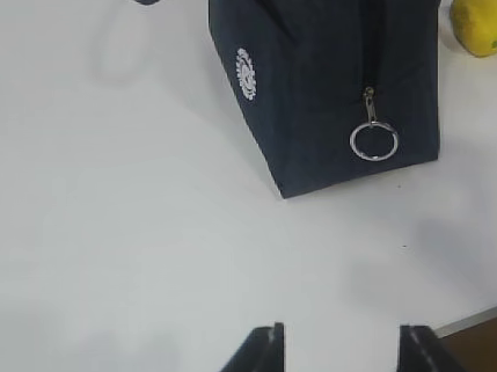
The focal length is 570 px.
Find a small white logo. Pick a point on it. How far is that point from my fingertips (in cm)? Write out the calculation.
Where the fingertips would meet: pixel (341, 367), depth ≈ 12.0 cm
Small white logo: pixel (245, 72), depth ≈ 43.1 cm
Ahead = object depth - fingertip depth = 43.1 - 12.0 = 31.1 cm
Right of the fingertips ≈ -6.7 cm
Down from the fingertips ≈ -14.1 cm
Straight-line distance = √(ahead² + right² + down²) = √(31.1² + (-6.7)² + (-14.1)²) = 34.8 cm
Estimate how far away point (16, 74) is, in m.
0.560
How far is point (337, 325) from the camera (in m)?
0.396
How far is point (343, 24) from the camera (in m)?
0.352
